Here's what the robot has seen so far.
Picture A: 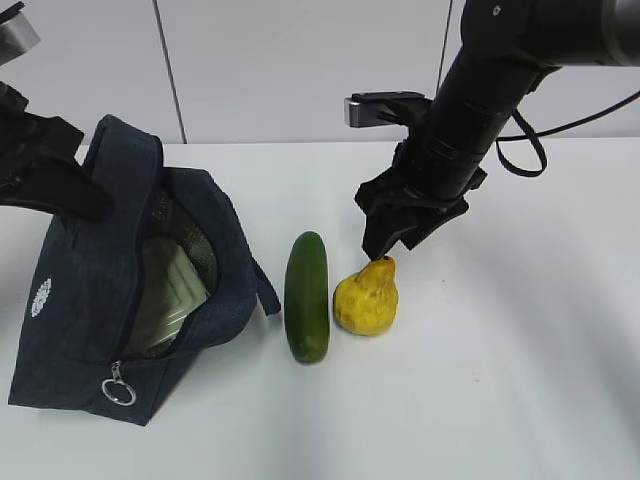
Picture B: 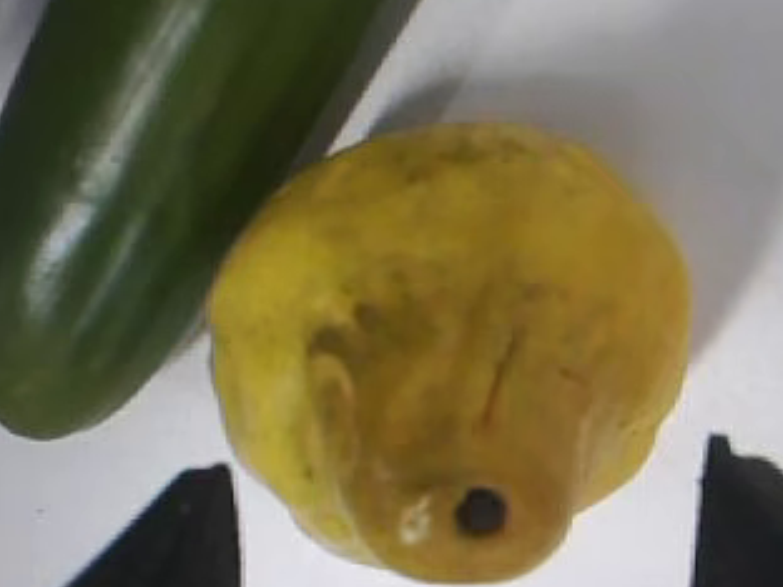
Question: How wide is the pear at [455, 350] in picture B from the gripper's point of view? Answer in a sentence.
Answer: The real-world width of the pear at [455, 350] in picture B is close to 66 mm.

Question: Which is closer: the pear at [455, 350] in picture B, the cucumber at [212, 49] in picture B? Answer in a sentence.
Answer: Of the pear at [455, 350] in picture B and the cucumber at [212, 49] in picture B, the shallower in depth is the pear.

